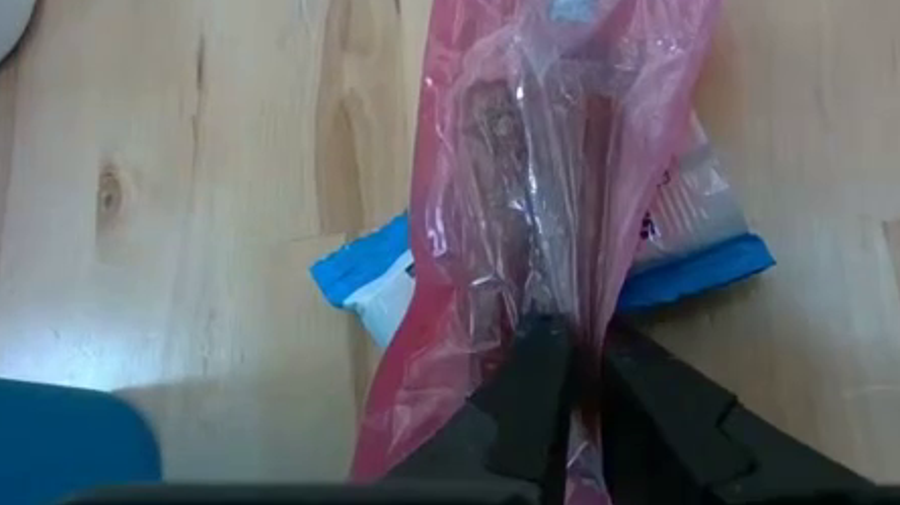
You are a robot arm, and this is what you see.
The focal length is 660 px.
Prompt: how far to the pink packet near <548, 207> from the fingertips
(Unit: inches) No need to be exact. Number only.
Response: 1

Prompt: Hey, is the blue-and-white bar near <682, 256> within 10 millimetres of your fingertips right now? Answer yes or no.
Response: no

